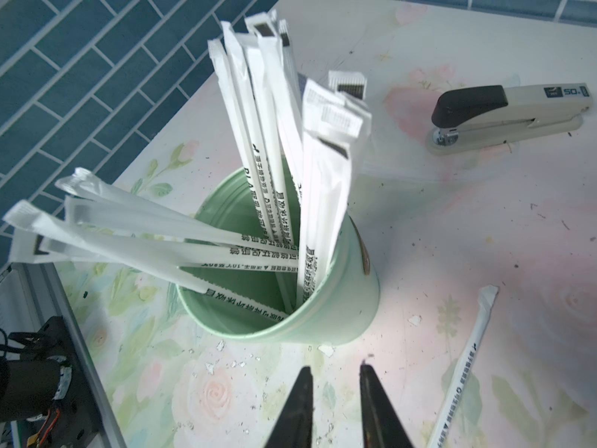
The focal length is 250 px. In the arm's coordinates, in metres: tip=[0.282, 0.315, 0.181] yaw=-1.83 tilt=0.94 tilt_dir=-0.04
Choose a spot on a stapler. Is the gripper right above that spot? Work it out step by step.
Stapler: pixel (484, 115)
Where the gripper would land: (382, 367)
Gap right in the image ≈ 0.128 m
Gap up in the image ≈ 0.219 m
Image right, in the arm's axes = (cos(yaw), sin(yaw)) = (cos(-1.83), sin(-1.83)) = (-0.256, -0.967)
Image up, in the arm's axes = (-sin(yaw), cos(yaw)) = (0.967, -0.256)
Move = gap right · image right + gap up · image up = 0.128 · (-0.256, -0.967) + 0.219 · (0.967, -0.256) = (0.179, -0.180) m
Target = tip + move = (0.282, 0.315) + (0.179, -0.180) = (0.461, 0.135) m
Length of the move = √(0.179² + (-0.180)²) = 0.254 m
Lined up (within 0.02 m)? 0.254 ≥ 0.02, so no
